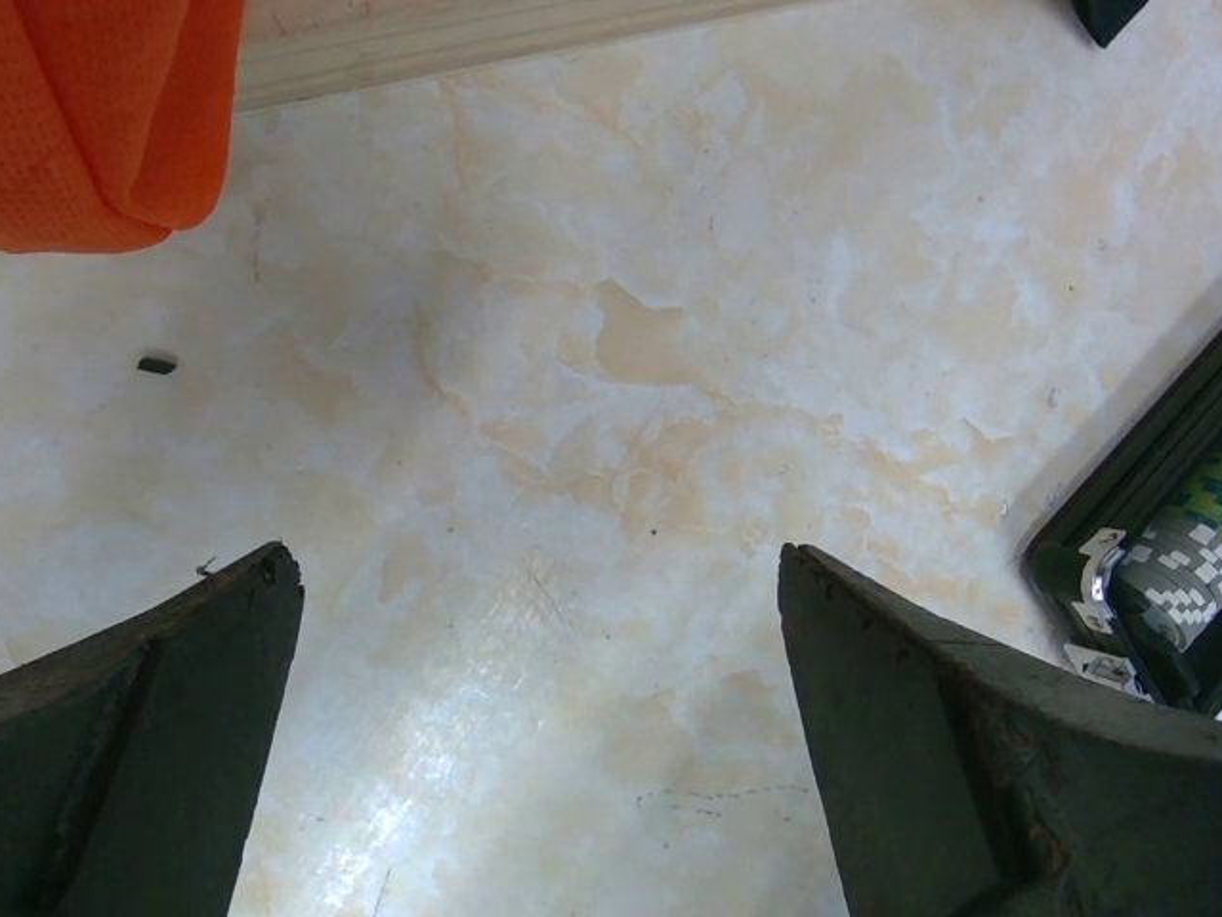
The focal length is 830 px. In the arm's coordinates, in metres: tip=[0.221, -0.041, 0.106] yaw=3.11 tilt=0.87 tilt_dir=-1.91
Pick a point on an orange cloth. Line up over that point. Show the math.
Orange cloth: pixel (8, 125)
Where the gripper would land: (424, 508)
Error right in the image: about -0.080 m
Error up in the image: about 0.066 m
Image right, in the arm's axes = (cos(yaw), sin(yaw)) = (cos(3.11), sin(3.11)) = (-1.000, 0.032)
Image up, in the arm's axes = (-sin(yaw), cos(yaw)) = (-0.032, -1.000)
Move = error right * image right + error up * image up = -0.080 * (-1.000, 0.032) + 0.066 * (-0.032, -1.000) = (0.078, -0.069) m
Goal = tip + move = (0.221, -0.041) + (0.078, -0.069) = (0.299, -0.110) m
Distance to move = sqrt(0.078^2 + (-0.069)^2) = 0.104 m
Lined up to begin with (within 0.02 m)? 0.104 >= 0.02, so no
